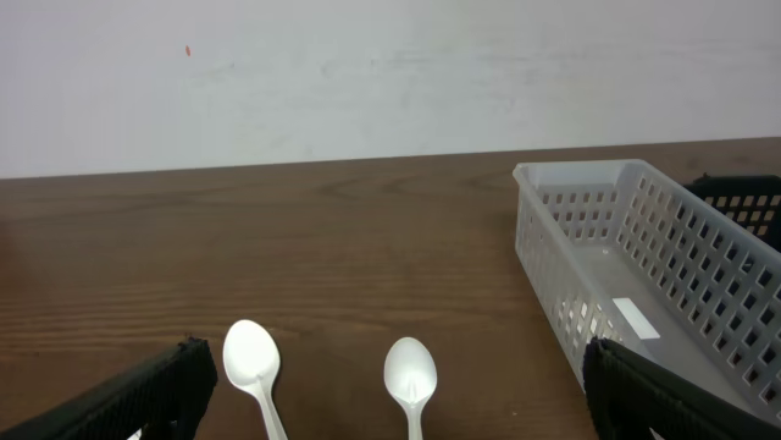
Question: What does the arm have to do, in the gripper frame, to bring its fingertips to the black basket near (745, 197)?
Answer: 0.316m to the right, then 0.064m down, then 0.256m forward

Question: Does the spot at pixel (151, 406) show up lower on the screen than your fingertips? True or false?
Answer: true

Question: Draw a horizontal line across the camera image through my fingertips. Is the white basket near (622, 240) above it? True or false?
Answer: true

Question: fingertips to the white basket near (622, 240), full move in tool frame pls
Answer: 0.229m to the right, then 0.118m down, then 0.274m forward

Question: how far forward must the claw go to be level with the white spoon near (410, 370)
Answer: 0.137m

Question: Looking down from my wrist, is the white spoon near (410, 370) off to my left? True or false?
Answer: false

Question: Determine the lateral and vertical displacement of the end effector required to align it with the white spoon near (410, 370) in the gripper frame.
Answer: 0.013m to the right, then 0.149m down

